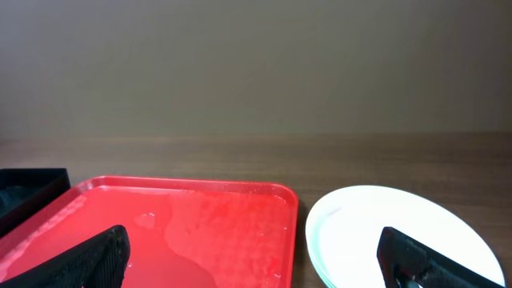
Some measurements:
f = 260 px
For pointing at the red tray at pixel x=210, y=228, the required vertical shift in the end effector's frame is down.
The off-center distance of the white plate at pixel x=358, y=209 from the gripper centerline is 14 cm right.
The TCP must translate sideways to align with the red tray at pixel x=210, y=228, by 6 cm left.
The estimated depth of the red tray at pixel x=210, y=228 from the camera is 36 cm.
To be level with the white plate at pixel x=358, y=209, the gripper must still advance 21 cm.
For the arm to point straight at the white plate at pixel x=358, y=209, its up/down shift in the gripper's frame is 15 cm down.
